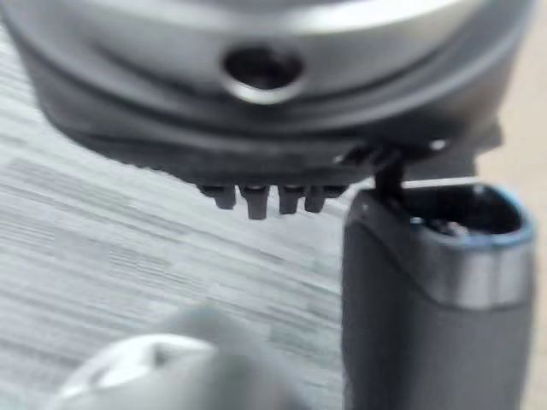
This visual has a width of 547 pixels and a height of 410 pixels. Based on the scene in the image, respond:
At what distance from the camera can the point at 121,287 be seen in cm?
49.3

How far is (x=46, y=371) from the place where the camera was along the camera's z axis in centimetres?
41.4

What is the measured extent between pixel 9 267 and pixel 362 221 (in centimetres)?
64.3

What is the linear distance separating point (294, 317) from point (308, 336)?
52mm

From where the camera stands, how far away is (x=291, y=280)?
1.975ft

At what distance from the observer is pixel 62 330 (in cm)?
44.1

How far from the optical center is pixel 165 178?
1.954 feet

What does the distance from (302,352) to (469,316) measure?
1.839ft

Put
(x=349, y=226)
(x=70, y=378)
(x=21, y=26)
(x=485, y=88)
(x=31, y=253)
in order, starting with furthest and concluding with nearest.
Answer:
(x=31, y=253) > (x=70, y=378) > (x=485, y=88) > (x=349, y=226) > (x=21, y=26)

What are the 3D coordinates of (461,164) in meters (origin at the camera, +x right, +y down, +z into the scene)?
(0.120, -0.039, 0.173)

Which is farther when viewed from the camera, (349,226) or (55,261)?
(55,261)

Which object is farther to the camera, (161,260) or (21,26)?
(161,260)

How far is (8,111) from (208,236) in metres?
0.506

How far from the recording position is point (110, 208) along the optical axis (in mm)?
535

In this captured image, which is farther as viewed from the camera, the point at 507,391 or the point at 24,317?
the point at 24,317

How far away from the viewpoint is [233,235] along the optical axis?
0.598 m

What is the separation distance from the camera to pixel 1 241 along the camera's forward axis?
454 mm

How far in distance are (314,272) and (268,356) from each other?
0.212 metres

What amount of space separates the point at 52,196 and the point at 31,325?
0.245 metres

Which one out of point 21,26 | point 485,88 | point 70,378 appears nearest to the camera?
point 21,26

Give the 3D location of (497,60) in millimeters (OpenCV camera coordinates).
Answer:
(84, -64, 98)

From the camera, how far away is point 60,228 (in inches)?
19.39

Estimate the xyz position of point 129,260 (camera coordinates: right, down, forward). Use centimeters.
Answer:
(-31.3, 7.9, 51.3)
